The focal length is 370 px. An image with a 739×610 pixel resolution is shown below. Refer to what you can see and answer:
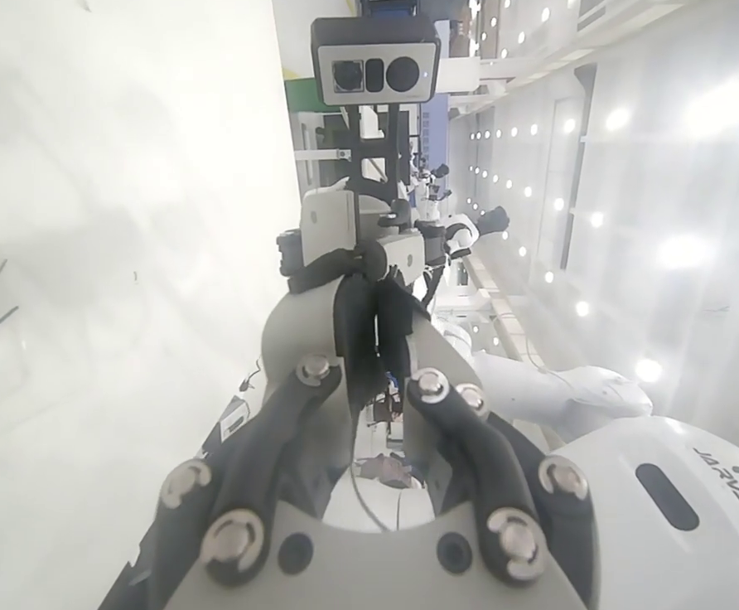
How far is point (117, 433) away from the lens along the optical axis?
317 millimetres

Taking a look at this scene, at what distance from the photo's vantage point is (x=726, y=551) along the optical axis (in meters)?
0.296

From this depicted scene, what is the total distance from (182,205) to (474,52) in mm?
7320

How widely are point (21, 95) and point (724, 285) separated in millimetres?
5362

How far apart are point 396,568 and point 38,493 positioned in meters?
0.303

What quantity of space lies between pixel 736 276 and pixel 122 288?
524.9cm

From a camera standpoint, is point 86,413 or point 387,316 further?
point 86,413

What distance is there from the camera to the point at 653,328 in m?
4.572

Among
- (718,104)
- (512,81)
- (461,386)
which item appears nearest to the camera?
(461,386)

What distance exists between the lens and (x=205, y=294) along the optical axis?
0.443 meters

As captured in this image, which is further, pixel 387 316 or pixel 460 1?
pixel 460 1

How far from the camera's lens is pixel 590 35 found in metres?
4.813

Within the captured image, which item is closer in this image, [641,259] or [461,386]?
[461,386]

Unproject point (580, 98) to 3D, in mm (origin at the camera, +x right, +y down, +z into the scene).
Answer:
(3303, -3234, 5470)

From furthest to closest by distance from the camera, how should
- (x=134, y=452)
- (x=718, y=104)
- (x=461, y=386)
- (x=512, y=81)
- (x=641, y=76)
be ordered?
1. (x=512, y=81)
2. (x=641, y=76)
3. (x=718, y=104)
4. (x=134, y=452)
5. (x=461, y=386)

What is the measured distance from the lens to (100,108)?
0.980 ft

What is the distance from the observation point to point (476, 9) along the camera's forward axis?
5637 millimetres

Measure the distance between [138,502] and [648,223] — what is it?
18.965 feet

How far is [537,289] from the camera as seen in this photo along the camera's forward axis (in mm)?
6501

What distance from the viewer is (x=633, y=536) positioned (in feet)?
1.101

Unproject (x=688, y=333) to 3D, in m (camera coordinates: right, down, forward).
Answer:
(3.737, 0.320, 4.168)

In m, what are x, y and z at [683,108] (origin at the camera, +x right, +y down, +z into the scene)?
(3.666, -2.302, 4.042)

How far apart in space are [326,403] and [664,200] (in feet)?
18.794
